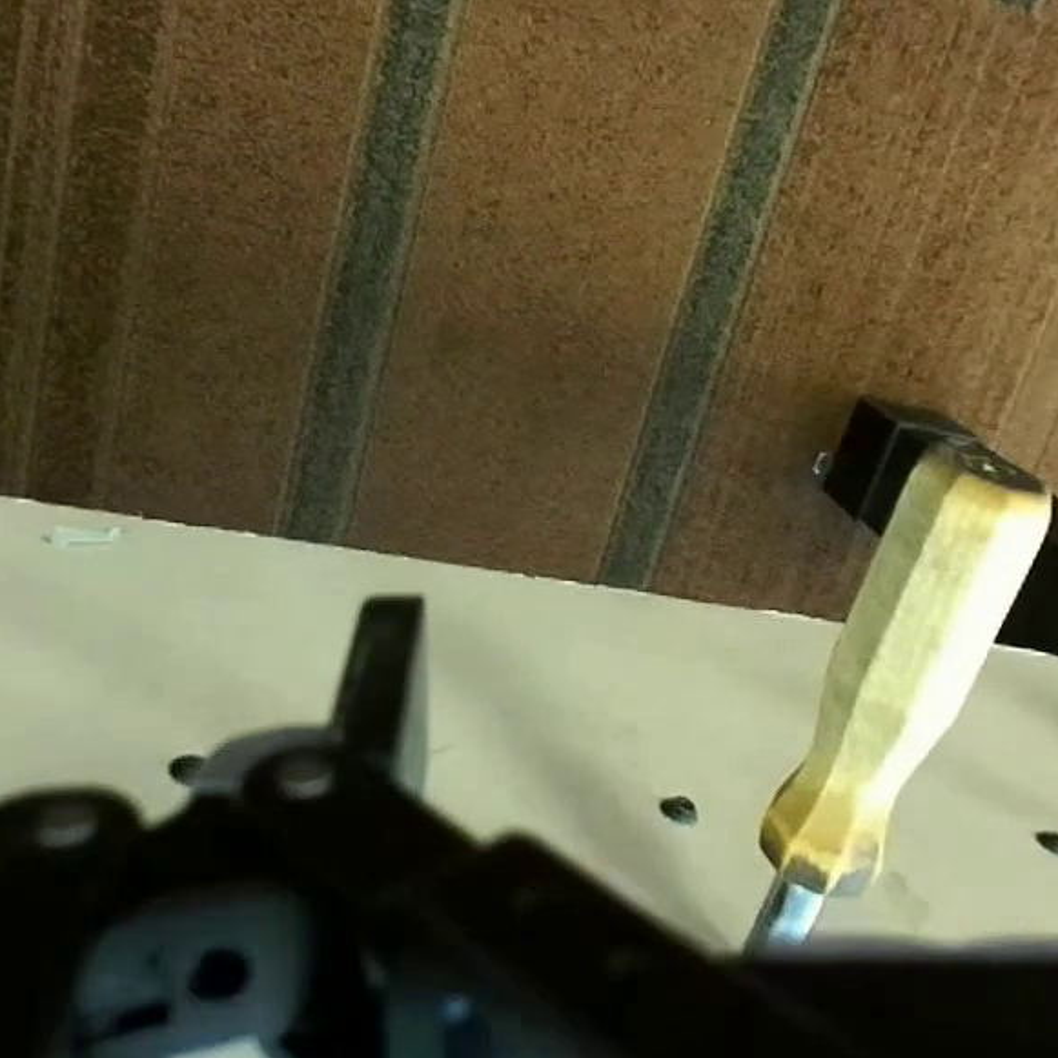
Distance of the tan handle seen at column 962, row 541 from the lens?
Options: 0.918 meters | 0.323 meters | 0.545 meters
0.323 meters

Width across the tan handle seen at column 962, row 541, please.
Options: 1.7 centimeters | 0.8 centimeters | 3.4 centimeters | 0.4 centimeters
3.4 centimeters

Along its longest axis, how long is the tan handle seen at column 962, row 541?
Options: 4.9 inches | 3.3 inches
4.9 inches

